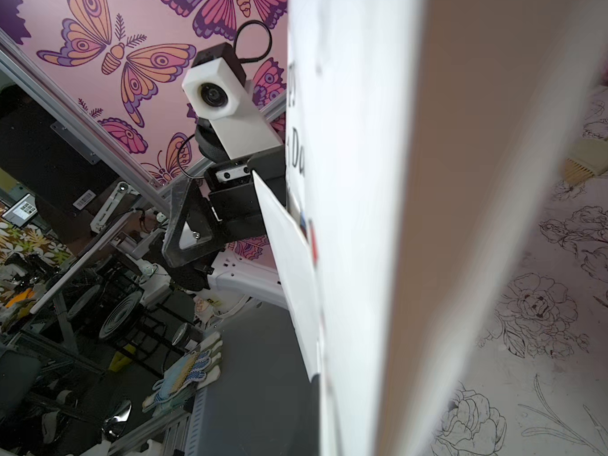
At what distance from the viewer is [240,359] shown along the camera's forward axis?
2.654 feet

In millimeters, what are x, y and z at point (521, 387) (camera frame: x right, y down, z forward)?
(309, 211, 405)

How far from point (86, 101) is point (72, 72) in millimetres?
52

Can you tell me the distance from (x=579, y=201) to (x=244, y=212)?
605 millimetres

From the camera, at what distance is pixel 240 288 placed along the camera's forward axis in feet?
1.767

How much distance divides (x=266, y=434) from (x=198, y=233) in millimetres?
520

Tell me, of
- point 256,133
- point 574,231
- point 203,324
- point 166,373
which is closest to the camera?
point 256,133

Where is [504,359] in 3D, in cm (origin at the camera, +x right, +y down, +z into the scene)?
(30.7, 18.7, 43.8)

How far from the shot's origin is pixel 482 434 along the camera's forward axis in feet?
1.316

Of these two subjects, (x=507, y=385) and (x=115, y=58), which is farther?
(x=115, y=58)

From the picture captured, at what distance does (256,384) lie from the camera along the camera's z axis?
28.20 inches

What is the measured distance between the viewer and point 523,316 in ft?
1.496

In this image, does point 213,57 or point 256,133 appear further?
point 256,133

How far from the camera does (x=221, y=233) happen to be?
0.284m

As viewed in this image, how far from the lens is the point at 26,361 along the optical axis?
2.215 metres

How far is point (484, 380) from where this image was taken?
43.9 centimetres

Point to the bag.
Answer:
(363, 190)

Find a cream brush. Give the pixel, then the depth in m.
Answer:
(590, 163), 0.539 m

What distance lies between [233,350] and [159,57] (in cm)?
67.7
